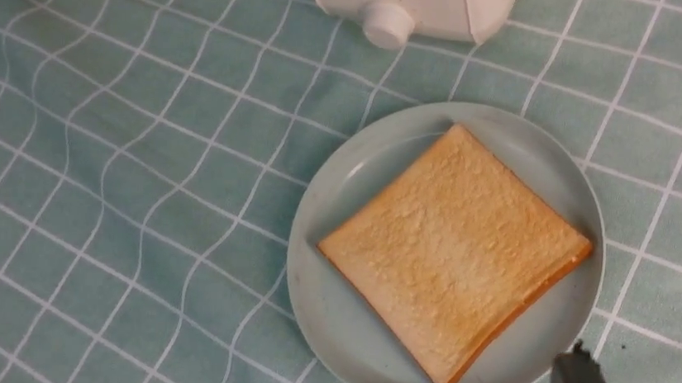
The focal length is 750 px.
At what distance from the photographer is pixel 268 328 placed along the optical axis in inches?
18.08

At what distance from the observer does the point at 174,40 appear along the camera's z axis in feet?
1.91

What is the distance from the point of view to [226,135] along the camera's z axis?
534 mm

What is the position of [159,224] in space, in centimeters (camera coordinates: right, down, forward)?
(-11.9, 2.2, 50.3)

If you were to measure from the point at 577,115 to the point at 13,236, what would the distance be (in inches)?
15.76

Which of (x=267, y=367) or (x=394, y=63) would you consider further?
(x=394, y=63)

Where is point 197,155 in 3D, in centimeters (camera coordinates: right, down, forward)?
(-10.0, -2.5, 53.4)

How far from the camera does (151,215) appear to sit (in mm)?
508

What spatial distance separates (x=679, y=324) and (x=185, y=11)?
41.5 cm

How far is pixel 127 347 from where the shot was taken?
0.49 metres

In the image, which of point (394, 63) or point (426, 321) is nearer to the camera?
point (426, 321)

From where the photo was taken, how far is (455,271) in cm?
42.1

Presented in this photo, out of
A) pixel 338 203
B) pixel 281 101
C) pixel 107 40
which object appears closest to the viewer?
pixel 338 203

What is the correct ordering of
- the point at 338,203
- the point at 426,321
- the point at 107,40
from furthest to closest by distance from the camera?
the point at 107,40 → the point at 338,203 → the point at 426,321

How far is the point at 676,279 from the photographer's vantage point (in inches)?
16.09

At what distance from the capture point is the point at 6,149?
0.59 meters

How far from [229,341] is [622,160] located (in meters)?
0.26

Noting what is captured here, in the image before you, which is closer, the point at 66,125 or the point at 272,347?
the point at 272,347

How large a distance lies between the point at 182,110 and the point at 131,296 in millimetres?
140

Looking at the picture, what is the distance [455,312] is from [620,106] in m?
0.17

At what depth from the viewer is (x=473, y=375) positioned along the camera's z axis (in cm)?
41.8

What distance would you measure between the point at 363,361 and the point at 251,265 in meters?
0.10

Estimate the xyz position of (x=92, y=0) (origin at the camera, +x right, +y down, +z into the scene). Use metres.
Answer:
(-0.197, -0.152, 0.620)
